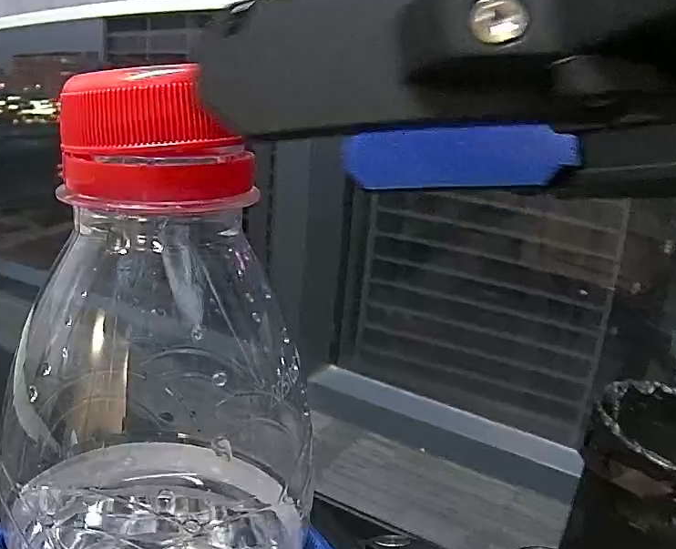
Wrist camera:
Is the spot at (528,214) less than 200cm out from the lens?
Yes

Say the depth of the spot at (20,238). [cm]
169.4cm

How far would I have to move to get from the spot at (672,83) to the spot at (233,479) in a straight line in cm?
8.5cm

